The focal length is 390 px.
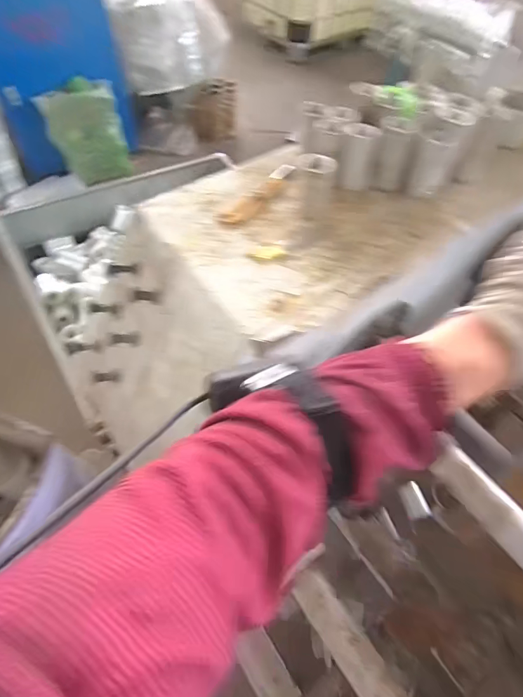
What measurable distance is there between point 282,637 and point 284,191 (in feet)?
3.776

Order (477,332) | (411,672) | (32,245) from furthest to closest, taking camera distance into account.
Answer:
1. (32,245)
2. (411,672)
3. (477,332)

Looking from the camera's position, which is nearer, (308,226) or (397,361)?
(397,361)

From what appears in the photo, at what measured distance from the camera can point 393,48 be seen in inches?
75.28

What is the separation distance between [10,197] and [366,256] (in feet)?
8.448

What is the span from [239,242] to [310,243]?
0.323 ft

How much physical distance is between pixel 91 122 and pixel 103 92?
0.174 m

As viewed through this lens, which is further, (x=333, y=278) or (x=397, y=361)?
(x=333, y=278)

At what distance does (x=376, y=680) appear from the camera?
0.447 m

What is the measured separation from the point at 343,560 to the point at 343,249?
115.1 centimetres

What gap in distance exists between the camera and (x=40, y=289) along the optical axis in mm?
1418

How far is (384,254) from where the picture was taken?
0.529 m

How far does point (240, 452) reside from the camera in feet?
0.584

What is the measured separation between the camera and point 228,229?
21.51 inches

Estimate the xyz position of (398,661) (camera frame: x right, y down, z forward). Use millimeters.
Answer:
(398, 904, 1114)

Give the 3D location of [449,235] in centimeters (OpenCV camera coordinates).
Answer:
(27.1, -16.4, 55.6)

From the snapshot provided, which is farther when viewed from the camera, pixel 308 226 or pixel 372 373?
pixel 308 226

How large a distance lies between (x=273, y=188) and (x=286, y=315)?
0.853 ft

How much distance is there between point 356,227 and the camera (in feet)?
1.830

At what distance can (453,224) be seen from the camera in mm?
571

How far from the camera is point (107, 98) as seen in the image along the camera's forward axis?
205.6 centimetres

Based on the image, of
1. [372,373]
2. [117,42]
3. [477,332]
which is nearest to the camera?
[372,373]

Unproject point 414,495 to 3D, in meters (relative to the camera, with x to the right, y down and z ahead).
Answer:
(0.516, 0.495, 1.297)
